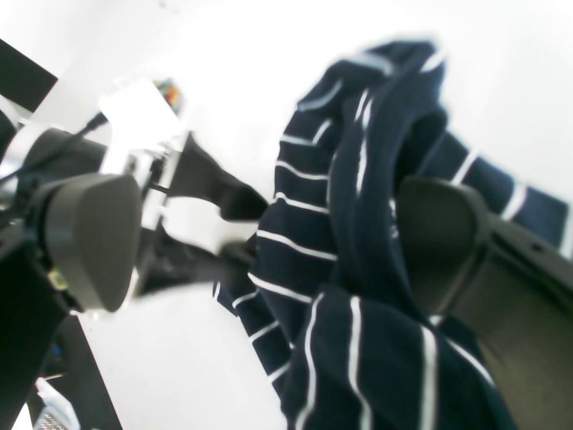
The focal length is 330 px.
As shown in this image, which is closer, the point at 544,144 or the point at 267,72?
the point at 544,144

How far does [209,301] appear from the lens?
10.21 inches

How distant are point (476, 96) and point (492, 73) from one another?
20mm

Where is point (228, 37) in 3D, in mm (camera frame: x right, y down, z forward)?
(-67, -202, 369)

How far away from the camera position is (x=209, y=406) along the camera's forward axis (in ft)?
0.76

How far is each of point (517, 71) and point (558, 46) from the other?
0.03m

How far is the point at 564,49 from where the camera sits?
21.8 centimetres

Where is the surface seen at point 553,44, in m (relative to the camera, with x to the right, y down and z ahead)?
(0.174, -0.112, 0.222)

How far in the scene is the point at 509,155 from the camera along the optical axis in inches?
8.28

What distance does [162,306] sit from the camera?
0.910ft

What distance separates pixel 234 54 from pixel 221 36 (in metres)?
0.04

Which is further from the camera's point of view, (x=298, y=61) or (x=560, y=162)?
(x=298, y=61)

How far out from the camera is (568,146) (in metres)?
0.20

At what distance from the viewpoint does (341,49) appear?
29.5 centimetres

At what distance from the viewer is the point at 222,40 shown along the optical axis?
0.37 meters

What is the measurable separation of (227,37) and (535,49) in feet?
0.95

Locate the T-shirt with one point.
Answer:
(331, 239)
